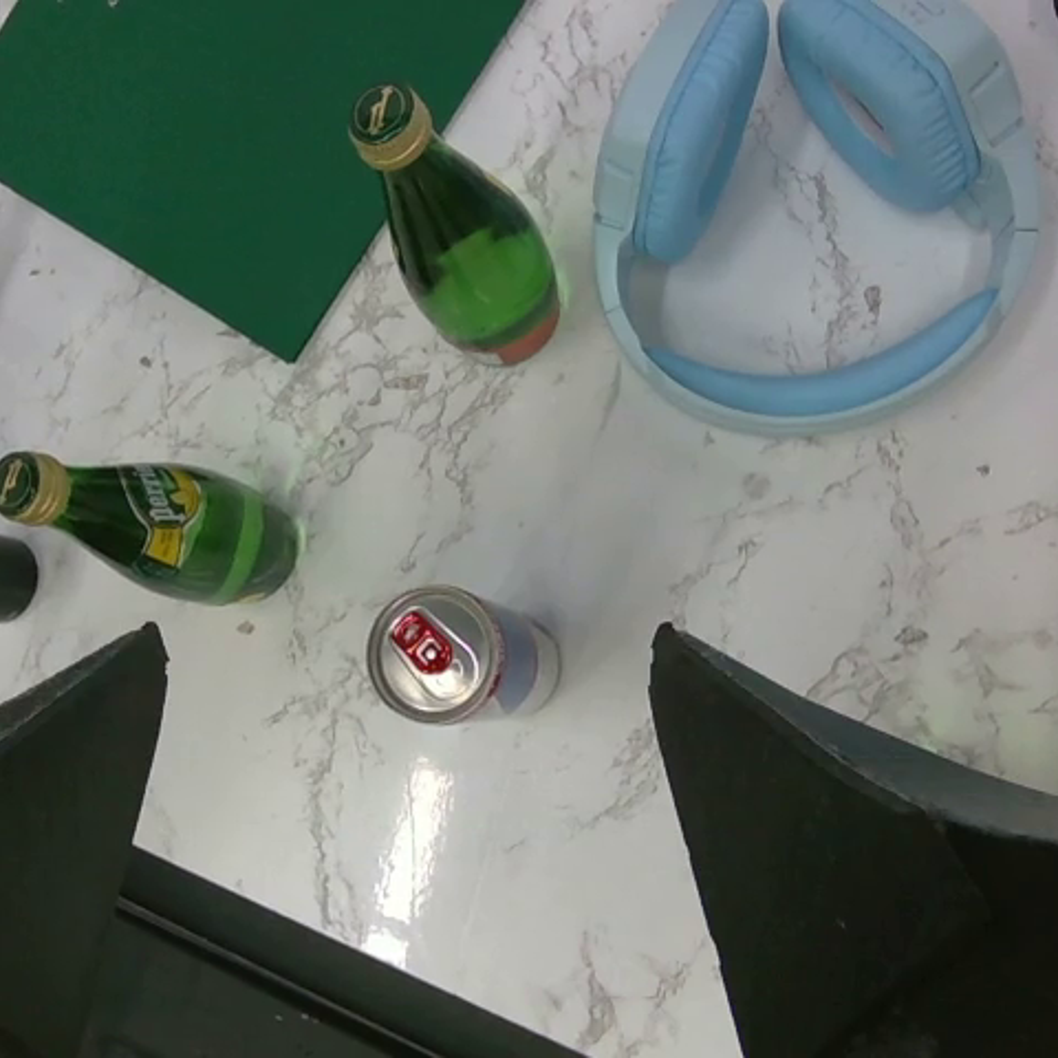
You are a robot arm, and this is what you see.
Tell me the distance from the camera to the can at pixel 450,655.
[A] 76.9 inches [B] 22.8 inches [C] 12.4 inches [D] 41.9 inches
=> [C] 12.4 inches
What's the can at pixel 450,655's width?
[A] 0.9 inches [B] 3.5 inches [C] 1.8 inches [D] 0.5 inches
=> [C] 1.8 inches
